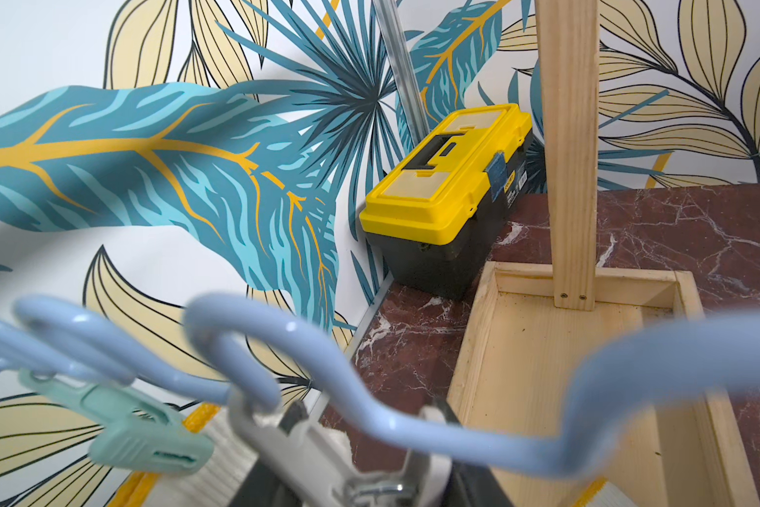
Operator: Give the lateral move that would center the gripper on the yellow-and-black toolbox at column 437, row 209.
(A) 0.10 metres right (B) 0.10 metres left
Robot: A
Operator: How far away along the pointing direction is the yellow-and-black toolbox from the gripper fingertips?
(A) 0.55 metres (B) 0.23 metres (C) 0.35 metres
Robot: C
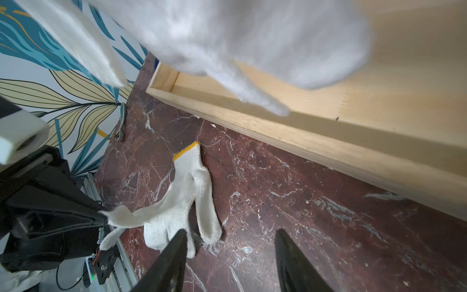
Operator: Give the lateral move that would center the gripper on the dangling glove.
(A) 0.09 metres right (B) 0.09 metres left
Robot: B
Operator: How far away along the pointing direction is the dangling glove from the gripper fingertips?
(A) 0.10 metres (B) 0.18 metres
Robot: A
